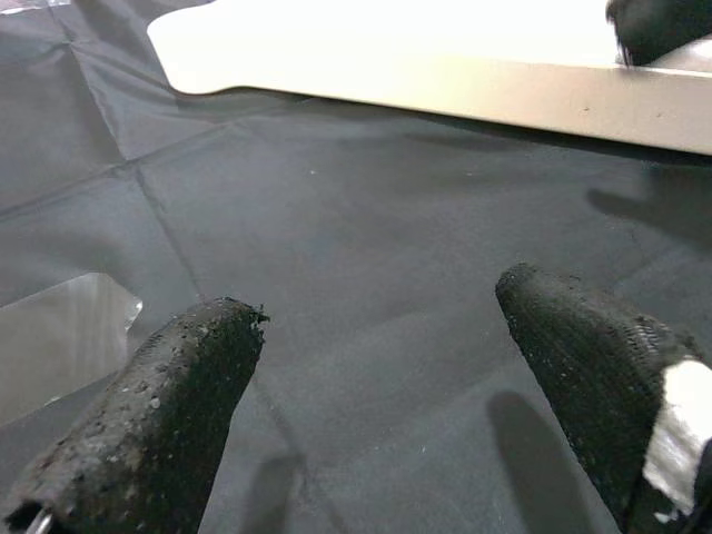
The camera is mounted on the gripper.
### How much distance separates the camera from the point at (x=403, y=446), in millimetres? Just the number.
140

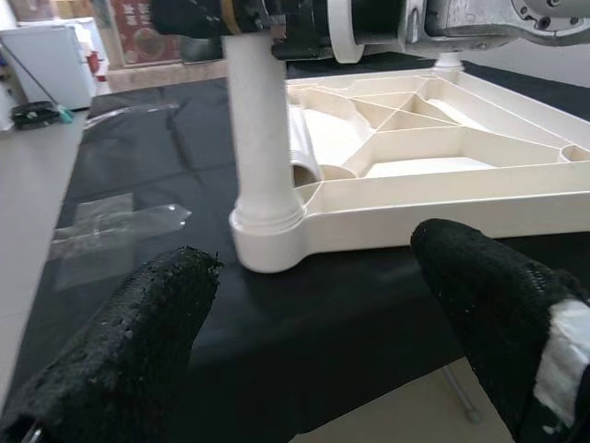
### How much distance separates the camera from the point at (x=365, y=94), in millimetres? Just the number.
587

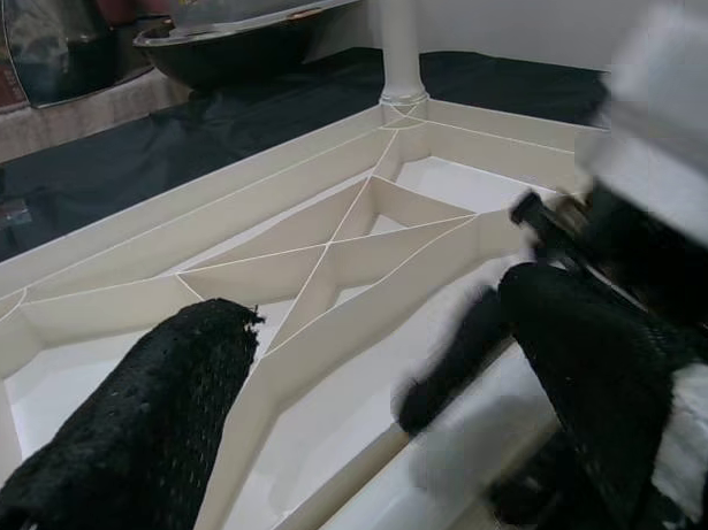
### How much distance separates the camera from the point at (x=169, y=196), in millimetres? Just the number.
390

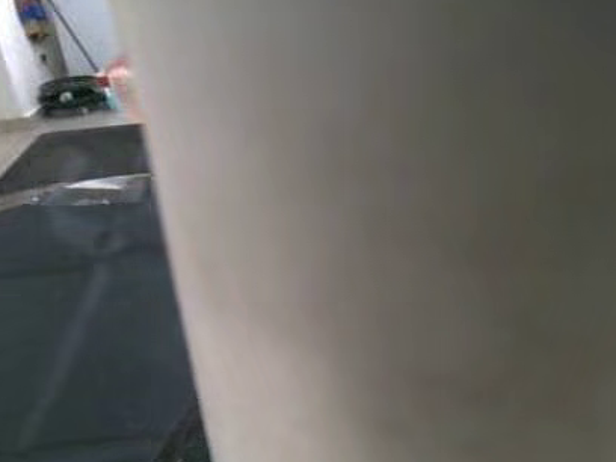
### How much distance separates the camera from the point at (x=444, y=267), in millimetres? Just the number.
46

